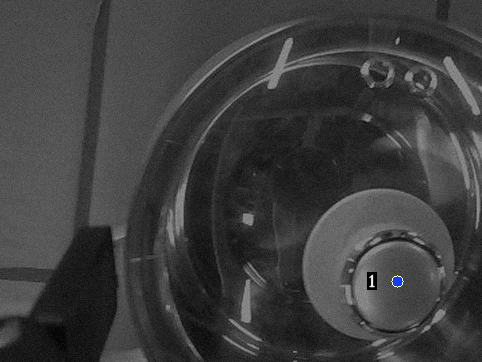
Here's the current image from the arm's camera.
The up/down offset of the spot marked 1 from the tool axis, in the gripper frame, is 62 millimeters down.
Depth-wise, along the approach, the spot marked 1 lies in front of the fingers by 93 millimeters.
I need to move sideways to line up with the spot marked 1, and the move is 45 millimeters right.
